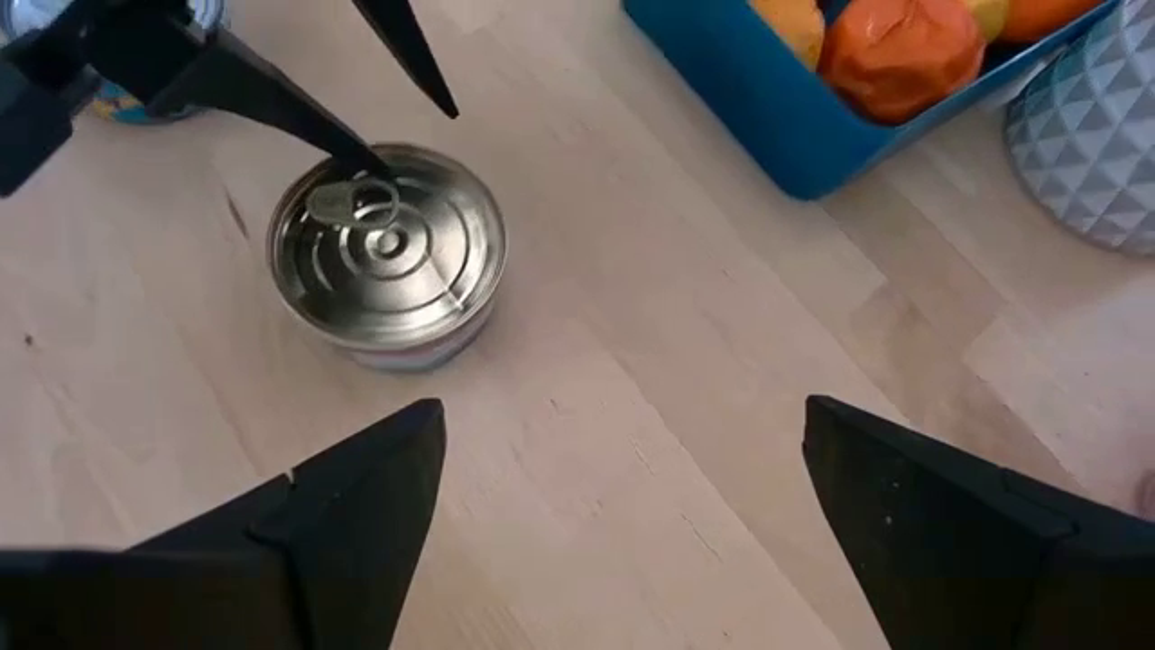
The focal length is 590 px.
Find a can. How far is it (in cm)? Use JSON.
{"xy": [390, 287], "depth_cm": 20.7}
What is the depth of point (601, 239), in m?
0.28
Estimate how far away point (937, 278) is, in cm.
29.5
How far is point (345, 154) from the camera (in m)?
0.21
